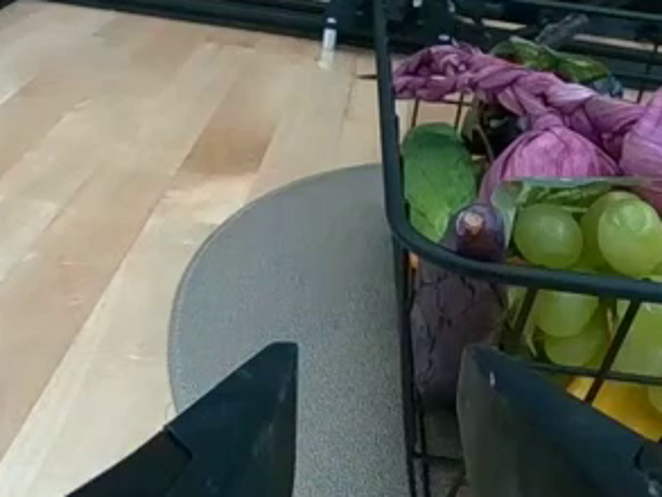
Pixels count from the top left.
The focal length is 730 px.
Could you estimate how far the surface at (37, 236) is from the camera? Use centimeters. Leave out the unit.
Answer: 39.4
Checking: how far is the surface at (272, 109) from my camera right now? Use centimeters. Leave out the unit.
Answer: 57.1
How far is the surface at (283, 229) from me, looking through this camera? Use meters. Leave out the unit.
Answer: 0.421
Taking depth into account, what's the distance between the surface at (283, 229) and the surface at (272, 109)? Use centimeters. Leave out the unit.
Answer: 18.0
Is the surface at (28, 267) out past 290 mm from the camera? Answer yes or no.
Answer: Yes
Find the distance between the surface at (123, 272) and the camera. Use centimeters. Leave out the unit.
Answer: 37.1
